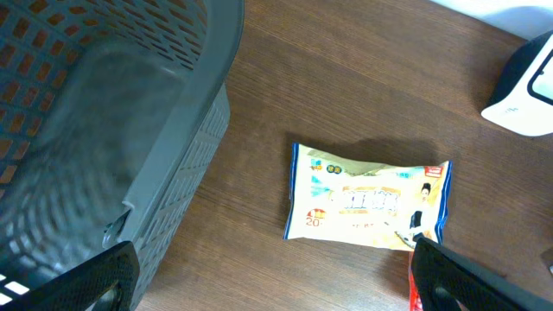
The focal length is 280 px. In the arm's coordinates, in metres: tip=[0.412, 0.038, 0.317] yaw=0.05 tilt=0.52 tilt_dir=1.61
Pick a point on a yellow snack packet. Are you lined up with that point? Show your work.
Yellow snack packet: at (367, 203)
Where the gripper would land: (275, 192)
Offset right in the picture ≈ 0.126 m
Offset up in the picture ≈ -0.011 m
Picture right, in the arm's axes = (cos(yaw), sin(yaw)) = (cos(0.05), sin(0.05)) = (0.999, 0.050)
Picture up, in the arm's axes = (-sin(yaw), cos(yaw)) = (-0.050, 0.999)
Move = offset right * picture right + offset up * picture up = 0.126 * (0.999, 0.050) + (-0.011) * (-0.050, 0.999) = (0.126, -0.005) m
Target = tip + move = (0.412, 0.038) + (0.126, -0.005) = (0.538, 0.033) m
Distance to move = sqrt(0.126^2 + (-0.005)^2) = 0.126 m
Lined up (within 0.02 m)? 0.126 >= 0.02, so no
